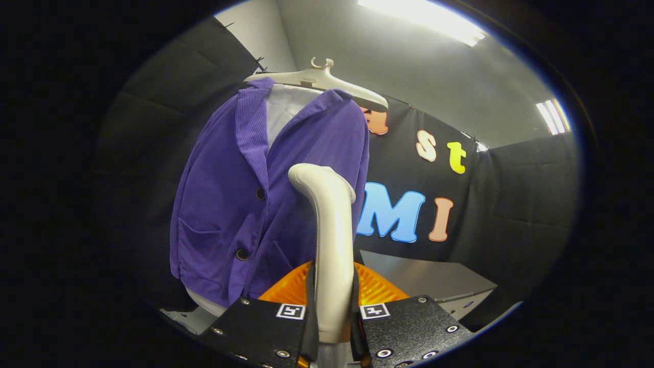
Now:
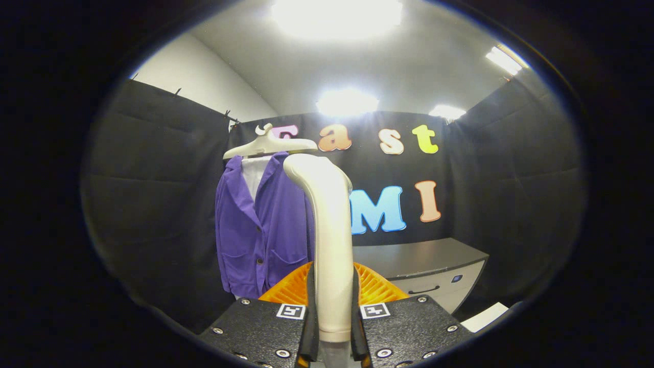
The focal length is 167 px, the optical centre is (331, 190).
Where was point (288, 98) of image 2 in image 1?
hidden
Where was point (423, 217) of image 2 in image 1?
[431, 235]
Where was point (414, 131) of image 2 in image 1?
[449, 144]
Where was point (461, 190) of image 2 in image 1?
[472, 219]
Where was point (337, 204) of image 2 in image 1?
moved
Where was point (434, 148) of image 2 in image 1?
[461, 169]
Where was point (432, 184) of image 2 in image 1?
[450, 204]
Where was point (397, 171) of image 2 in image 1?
[423, 179]
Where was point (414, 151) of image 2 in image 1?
[444, 164]
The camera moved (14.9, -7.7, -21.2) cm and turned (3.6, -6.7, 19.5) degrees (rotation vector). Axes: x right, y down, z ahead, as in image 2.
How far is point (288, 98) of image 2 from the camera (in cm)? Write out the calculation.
In image 1: hidden, so can't triangulate
Depth ≈ 300.2 cm
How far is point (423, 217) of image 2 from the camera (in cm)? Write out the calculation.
In image 1: (431, 235)
Lens distortion: too large to triangulate
Depth ≈ 92.3 cm
